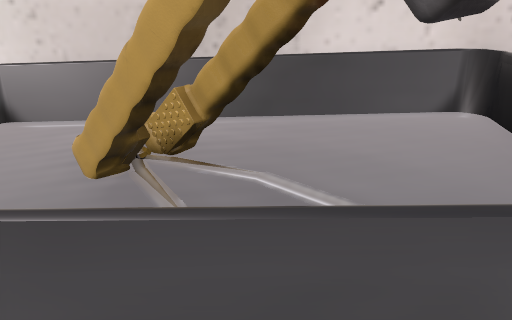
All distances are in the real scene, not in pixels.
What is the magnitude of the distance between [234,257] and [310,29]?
0.836 ft

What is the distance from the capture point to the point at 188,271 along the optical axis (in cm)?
9.2

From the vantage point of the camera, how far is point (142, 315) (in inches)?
3.88

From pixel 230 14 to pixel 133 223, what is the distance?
255 millimetres

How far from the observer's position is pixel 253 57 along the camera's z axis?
0.573 feet

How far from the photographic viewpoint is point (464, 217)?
3.29 inches

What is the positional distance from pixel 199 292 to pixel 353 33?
0.26 metres

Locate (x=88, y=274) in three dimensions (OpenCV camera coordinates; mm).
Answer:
(-32, 22, 94)

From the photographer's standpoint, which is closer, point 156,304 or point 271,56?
point 156,304

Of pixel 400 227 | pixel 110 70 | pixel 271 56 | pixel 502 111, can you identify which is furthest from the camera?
pixel 110 70

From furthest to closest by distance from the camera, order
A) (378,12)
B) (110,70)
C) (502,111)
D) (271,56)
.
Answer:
(378,12), (110,70), (502,111), (271,56)

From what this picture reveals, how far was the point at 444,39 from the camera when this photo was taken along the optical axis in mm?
316

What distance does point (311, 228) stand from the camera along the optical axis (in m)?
0.09

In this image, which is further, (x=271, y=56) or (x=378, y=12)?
(x=378, y=12)

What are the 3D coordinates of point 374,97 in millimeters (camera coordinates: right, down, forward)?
(66, -35, 271)

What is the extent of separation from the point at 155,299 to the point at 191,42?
0.07 m

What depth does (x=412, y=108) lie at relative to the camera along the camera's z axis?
27.1 centimetres

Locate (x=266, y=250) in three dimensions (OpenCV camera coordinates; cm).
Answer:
(0.2, 1.7, 8.9)

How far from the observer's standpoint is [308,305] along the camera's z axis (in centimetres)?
9.5

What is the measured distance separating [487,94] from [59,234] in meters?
0.24

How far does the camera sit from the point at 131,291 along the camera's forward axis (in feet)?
0.31

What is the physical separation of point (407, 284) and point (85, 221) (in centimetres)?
6.1
